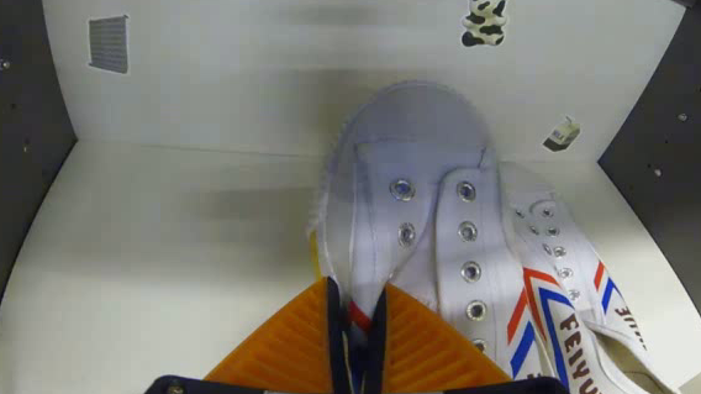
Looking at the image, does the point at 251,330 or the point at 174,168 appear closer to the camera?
the point at 251,330

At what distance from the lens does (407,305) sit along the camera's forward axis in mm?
133

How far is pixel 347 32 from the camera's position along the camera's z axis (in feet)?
0.704

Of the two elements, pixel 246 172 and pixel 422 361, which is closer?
pixel 422 361

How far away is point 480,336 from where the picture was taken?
149 mm

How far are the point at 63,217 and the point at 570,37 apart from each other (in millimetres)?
375

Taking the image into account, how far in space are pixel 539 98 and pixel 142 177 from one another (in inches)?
11.88

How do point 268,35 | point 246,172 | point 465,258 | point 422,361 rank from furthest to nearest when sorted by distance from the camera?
point 246,172 → point 268,35 → point 465,258 → point 422,361

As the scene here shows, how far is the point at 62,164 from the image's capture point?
0.241m

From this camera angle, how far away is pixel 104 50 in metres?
0.204

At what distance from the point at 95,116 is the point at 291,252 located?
183mm

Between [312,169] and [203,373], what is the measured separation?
176mm

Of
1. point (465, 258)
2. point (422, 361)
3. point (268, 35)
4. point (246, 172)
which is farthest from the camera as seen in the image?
point (246, 172)

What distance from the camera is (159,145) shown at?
0.891 feet

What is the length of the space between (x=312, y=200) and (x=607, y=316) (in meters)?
0.203

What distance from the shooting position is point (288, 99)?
252 millimetres

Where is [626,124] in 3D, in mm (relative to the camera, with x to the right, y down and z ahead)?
(261, -63, 302)

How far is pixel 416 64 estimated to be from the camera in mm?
238

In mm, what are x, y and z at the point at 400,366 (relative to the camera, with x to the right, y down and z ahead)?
(13, 55, 101)

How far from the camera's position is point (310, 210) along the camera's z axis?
0.851ft

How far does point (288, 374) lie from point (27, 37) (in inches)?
9.67

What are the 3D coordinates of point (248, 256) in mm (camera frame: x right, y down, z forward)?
(-60, 42, 231)

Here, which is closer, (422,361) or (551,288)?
(422,361)
